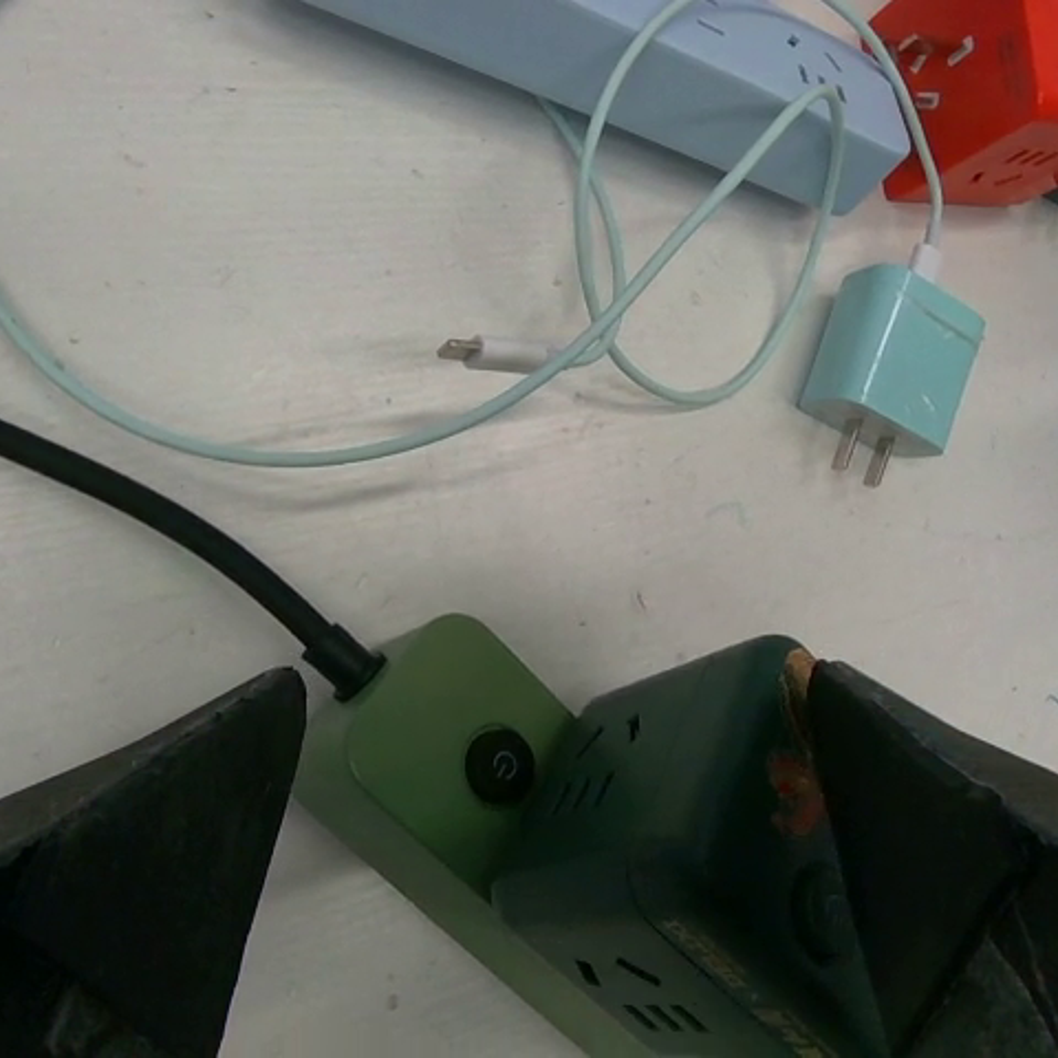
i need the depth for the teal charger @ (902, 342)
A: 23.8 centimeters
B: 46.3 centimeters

A

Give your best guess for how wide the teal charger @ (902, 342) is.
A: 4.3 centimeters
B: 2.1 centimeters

A

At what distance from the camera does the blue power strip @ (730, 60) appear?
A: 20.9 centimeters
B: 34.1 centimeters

A

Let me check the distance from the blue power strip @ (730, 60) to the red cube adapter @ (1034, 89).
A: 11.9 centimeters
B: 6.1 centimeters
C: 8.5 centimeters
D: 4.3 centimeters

C

